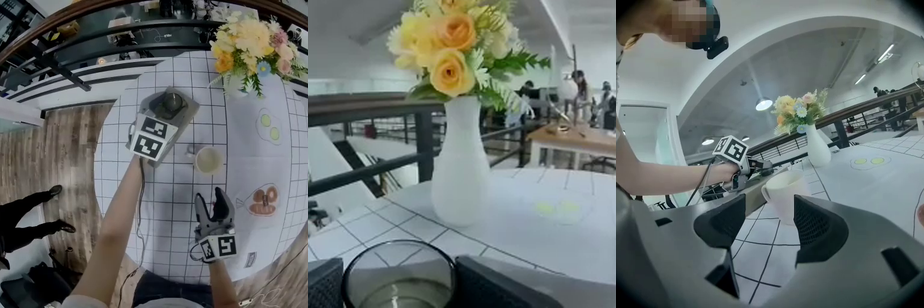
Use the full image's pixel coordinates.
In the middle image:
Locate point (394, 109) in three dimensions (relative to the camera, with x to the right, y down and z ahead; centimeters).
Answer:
(-20.2, -14.0, 57.6)

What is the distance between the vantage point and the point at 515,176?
0.57m

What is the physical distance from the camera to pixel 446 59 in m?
0.17

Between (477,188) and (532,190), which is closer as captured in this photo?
(477,188)

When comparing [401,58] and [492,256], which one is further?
[492,256]

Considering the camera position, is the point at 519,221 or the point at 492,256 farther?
the point at 519,221

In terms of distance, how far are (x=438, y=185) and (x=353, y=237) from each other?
6.08 inches

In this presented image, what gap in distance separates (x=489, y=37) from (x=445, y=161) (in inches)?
6.90

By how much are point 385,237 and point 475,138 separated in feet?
0.66

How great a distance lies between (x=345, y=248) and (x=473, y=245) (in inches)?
7.17

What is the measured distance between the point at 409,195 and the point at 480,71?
0.32 m

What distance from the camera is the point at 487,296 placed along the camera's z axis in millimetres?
68

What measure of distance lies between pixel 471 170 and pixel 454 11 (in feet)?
0.67

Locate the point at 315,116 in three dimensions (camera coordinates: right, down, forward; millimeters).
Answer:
(-330, -95, 369)

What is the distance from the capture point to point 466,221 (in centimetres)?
30.7

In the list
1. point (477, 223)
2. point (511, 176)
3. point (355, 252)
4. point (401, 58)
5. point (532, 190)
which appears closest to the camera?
point (401, 58)

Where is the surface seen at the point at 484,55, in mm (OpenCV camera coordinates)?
(27, -104, 208)

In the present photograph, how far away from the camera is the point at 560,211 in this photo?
1.264ft

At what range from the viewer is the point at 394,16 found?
13.085 ft

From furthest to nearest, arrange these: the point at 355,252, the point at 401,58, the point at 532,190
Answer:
the point at 532,190 → the point at 355,252 → the point at 401,58

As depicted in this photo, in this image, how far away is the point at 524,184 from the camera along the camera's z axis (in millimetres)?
518

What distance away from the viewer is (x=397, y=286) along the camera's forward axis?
0.272 ft

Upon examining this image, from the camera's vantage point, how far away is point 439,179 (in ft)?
0.98
